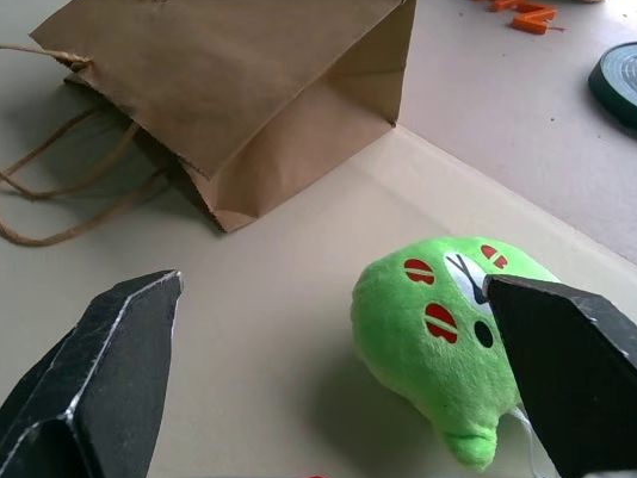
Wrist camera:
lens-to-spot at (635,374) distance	64 mm
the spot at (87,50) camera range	287 mm
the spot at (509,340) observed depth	97 mm
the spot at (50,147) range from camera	308 mm
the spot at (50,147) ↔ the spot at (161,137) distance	118 mm
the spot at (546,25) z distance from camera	437 mm
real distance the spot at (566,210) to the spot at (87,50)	316 mm
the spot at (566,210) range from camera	297 mm
